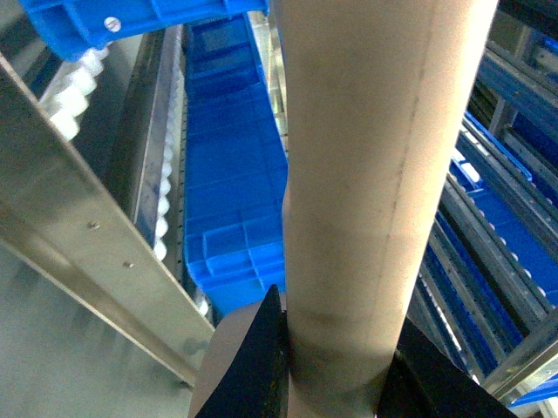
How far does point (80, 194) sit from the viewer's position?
23.8 centimetres

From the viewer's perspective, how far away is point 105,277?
0.299m

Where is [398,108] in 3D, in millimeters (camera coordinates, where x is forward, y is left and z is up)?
(50, -16, 16)

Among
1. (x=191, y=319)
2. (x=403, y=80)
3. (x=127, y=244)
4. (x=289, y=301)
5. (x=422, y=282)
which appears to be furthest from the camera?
(x=422, y=282)

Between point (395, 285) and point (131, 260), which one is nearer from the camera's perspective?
point (395, 285)

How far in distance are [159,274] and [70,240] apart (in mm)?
81

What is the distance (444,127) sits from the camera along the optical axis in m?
0.053

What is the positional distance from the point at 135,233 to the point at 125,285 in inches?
2.64

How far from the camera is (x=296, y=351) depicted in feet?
0.254

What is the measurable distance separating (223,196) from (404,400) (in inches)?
17.05

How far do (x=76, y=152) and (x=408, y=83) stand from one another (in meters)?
0.231

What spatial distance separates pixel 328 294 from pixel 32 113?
0.208 metres

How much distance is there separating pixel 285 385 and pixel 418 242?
4.4cm

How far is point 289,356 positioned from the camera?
0.260 feet

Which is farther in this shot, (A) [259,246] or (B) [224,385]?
(A) [259,246]

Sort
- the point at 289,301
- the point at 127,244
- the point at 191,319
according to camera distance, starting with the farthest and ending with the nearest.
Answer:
the point at 191,319 → the point at 127,244 → the point at 289,301

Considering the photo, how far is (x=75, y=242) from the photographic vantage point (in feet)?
0.863

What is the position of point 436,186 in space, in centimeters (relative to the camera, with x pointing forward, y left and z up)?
(5.8, -2.4, 0.5)

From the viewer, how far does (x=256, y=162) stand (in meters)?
0.534

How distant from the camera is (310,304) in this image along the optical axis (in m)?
0.068

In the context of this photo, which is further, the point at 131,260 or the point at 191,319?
the point at 191,319

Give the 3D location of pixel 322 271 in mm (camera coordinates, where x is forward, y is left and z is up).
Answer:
(63, -6, -10)

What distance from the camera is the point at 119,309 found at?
13.10 inches
